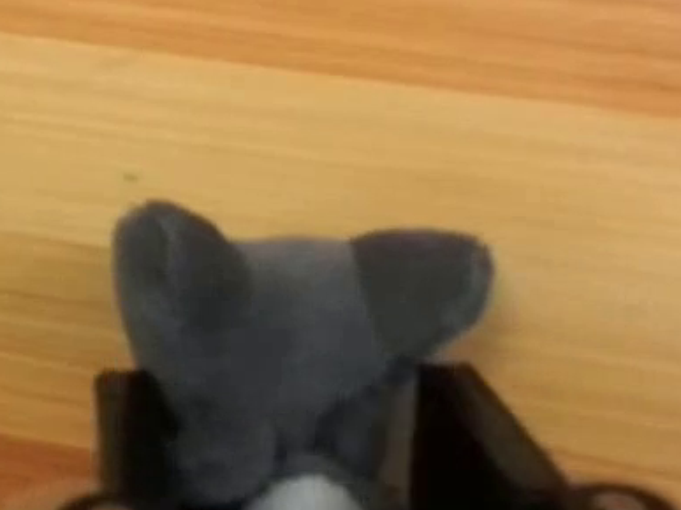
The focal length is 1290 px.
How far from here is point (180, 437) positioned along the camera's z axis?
15.4 centimetres

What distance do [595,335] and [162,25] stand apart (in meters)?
0.077

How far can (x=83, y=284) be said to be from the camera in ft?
0.643

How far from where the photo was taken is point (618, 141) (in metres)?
0.192

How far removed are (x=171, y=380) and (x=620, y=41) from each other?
82 millimetres

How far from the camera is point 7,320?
19.7 centimetres

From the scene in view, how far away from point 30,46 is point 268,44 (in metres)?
0.036

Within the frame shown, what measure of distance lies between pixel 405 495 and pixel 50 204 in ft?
0.226

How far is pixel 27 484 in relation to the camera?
0.647 feet

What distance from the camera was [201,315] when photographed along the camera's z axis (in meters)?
0.150

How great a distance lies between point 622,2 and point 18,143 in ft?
0.291

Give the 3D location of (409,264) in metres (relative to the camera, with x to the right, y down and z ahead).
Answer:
(0.008, 0.001, 0.168)

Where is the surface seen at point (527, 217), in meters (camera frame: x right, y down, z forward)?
(0.026, -0.005, 0.193)

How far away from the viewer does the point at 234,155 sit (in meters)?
0.194

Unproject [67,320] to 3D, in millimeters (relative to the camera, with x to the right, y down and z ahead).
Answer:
(-42, 10, 196)

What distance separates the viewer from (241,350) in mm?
155

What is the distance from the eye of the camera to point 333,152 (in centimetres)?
19.3
